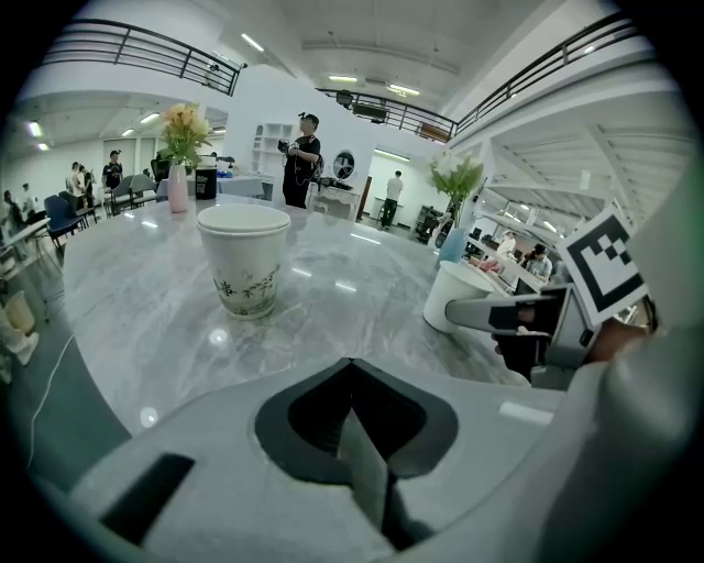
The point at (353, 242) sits 393 millimeters from the camera.
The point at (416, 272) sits 337 millimeters from the camera.
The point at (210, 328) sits 112 millimeters from the camera.
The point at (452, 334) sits 189 millimeters from the camera.
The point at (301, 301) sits 175 millimeters from the camera.
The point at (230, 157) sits 2411 millimeters from the camera.
